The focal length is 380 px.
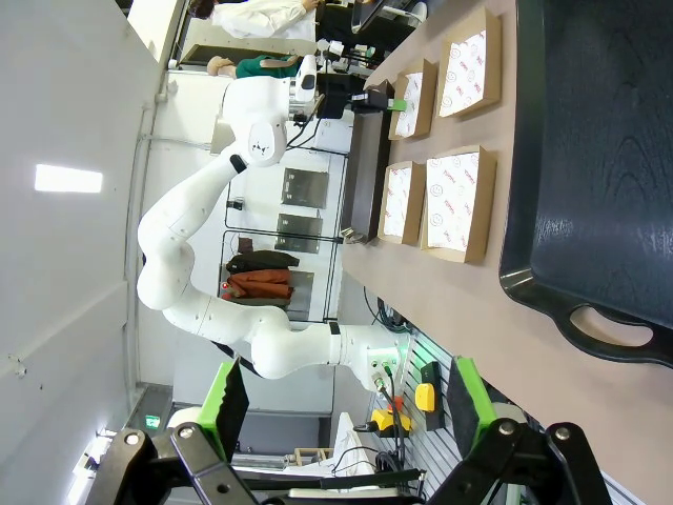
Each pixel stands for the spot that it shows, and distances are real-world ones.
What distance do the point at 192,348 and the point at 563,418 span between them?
183.99 inches

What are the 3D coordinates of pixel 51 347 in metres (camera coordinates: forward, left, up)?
(2.157, 2.073, -0.620)

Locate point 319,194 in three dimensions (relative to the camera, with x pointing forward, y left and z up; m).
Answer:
(4.433, 0.216, 0.797)

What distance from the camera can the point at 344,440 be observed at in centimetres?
119.2

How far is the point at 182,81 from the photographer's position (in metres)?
4.015

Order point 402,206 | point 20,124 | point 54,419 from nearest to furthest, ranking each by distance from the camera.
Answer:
point 402,206
point 20,124
point 54,419

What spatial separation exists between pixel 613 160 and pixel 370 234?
0.623 m

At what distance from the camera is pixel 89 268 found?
2.854m

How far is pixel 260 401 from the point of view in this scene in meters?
4.624

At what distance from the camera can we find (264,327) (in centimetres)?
93.1

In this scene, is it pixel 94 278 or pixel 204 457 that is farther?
pixel 94 278

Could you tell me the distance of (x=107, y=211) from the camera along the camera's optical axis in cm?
313.8

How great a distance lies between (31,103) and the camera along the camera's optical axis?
5.167ft

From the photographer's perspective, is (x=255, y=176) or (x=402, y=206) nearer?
(x=402, y=206)

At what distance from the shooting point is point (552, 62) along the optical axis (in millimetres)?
317

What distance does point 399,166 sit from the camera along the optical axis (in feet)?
2.257

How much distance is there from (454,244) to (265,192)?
400.8 centimetres

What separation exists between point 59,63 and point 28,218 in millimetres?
1021

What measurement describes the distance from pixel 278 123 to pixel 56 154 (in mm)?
2312

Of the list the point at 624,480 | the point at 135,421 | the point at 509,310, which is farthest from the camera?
the point at 135,421

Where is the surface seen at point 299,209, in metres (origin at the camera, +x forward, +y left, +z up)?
(4.392, 0.446, 0.605)

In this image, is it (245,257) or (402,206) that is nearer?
(402,206)

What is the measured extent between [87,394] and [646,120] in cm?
384.4
